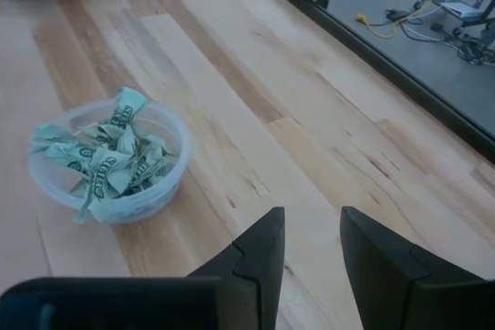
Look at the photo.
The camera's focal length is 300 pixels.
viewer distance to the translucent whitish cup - 0.202 m
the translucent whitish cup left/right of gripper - left
